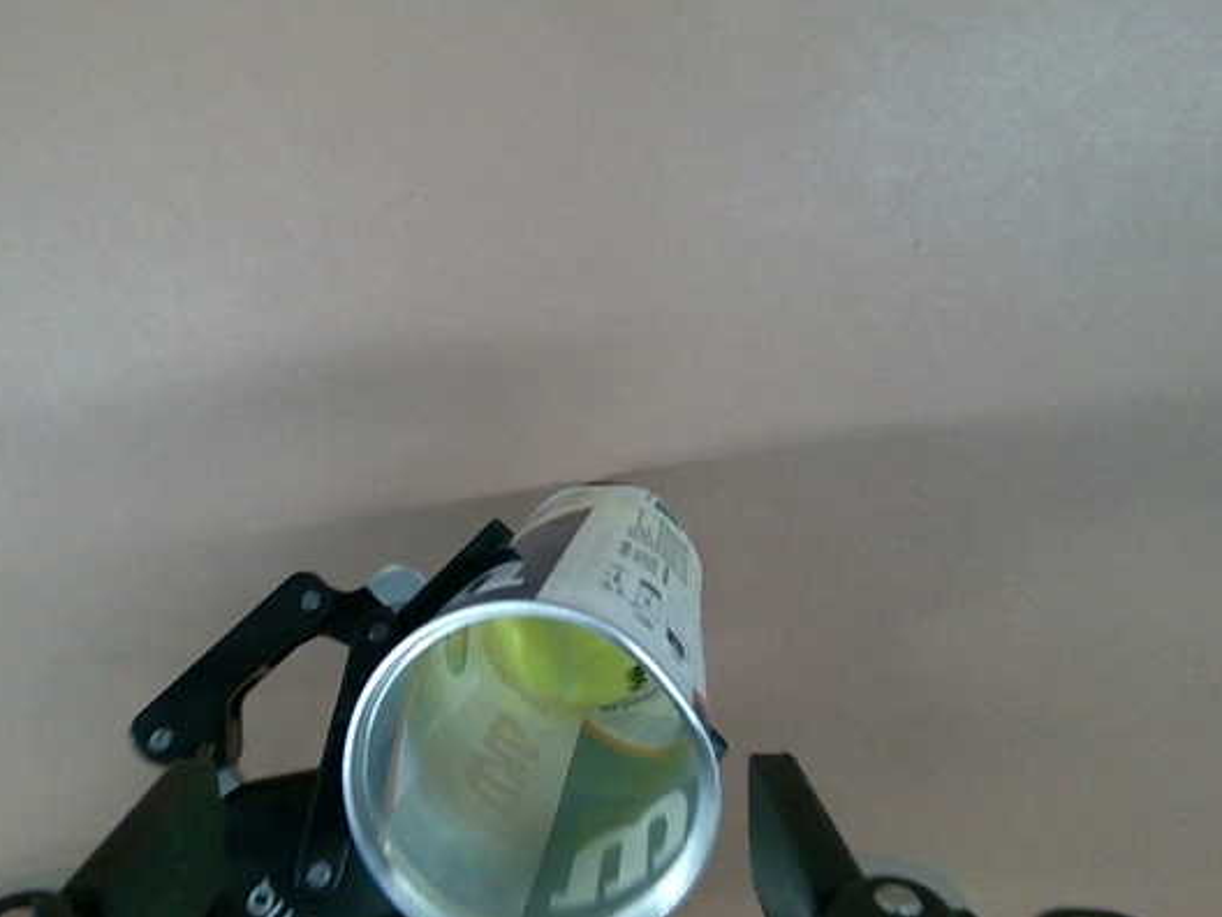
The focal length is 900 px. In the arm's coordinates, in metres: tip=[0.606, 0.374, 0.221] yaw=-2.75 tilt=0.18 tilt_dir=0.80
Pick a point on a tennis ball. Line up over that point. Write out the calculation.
Tennis ball: at (572, 663)
Where the gripper would land: (599, 493)
Error right in the picture ≈ 0.004 m
Error up in the picture ≈ -0.018 m
Picture right, in the arm's axes = (cos(yaw), sin(yaw)) = (cos(-2.75), sin(-2.75)) = (-0.924, -0.382)
Picture up, in the arm's axes = (-sin(yaw), cos(yaw)) = (0.382, -0.924)
Move = error right × picture right + error up × picture up = 0.004 × (-0.924, -0.382) + (-0.018) × (0.382, -0.924) = (-0.011, 0.015) m
Goal = tip + move = (0.606, 0.374) + (-0.011, 0.015) = (0.595, 0.389) m
Length of the move = √((-0.011)² + 0.015²) = 0.019 m
Lined up already (within 0.02 m)? 0.019 < 0.02, so yes
